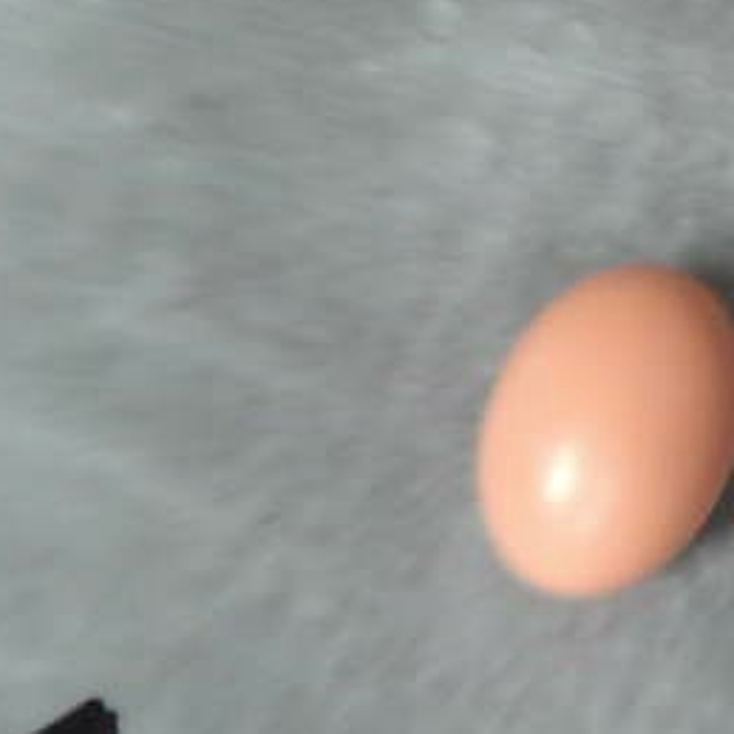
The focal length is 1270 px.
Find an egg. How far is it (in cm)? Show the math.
Pixel: (610, 429)
Opposite edges: (535, 584), (691, 272)
Apparent size = √((691 - 535)² + (584 - 272)²) = 349 px
Physical size ≈ 6.0 cm
Depth = focal length · physical size / apparent size = 1270 · 6.0 / 349 = 21.8 cm
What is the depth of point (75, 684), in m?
0.274
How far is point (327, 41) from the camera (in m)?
0.293
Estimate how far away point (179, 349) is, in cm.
28.6
